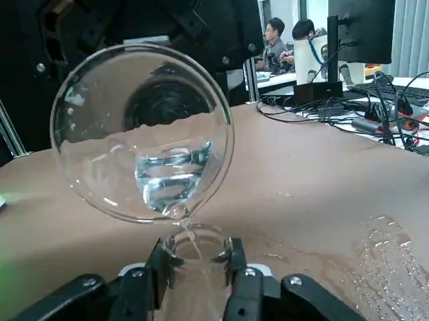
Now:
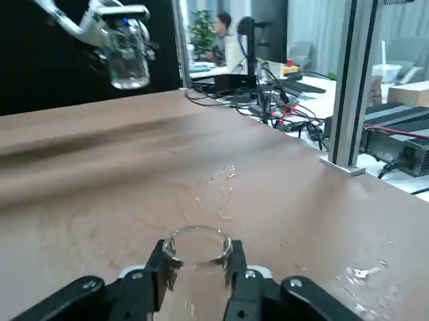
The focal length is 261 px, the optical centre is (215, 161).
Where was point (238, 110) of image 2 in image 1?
[335, 125]
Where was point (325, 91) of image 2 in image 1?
out of view
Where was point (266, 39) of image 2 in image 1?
[354, 38]
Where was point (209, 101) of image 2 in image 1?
[291, 116]
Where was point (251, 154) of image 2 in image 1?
[406, 197]
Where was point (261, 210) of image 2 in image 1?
out of view
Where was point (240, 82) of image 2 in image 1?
[326, 91]
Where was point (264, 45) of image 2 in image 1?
[351, 44]
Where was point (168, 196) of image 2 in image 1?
[317, 279]
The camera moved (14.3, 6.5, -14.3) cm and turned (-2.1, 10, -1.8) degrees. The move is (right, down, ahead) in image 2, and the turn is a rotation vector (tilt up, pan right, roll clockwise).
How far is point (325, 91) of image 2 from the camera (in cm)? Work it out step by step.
In image 1: out of view, so can't triangulate
Depth by eye ≈ 107.9 cm
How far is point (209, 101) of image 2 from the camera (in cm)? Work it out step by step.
In image 1: (291, 116)
Lens distortion: small
Without the rotation = (291, 116) rotated by (2.1, -10, 1.8) degrees = (245, 109)
Shift in x = 245 − 209 = 36 px
Pixels from centre = 245 − 215 = 30 px
Depth = (focal length × move right − pixels from centre × move ahead) / shift = (261 × 14.3 − 30 × (-14.3)) / 36 = (3732.3 − (-429)) / 36 = 4161.3 / 36 = 115.6 cm
